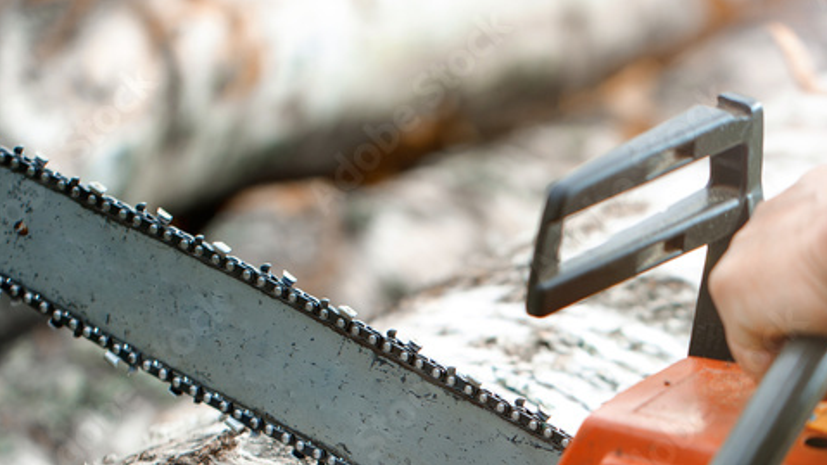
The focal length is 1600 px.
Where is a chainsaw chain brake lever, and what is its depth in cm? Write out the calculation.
Pixel: (665, 227)
Edges: (530, 313), (762, 127)
Apparent size = √((762 − 530)² + (313 − 127)²) = 297 px
True size ≈ 11.9 cm
Distance from the camera = focal length × true size ÷ apparent size = 1600 × 11.9 ÷ 297 = 64.1 cm
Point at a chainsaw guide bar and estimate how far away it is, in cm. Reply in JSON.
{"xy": [225, 334], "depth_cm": 76.1}
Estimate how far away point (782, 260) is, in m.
0.602
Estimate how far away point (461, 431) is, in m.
0.732
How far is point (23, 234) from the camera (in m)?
0.785
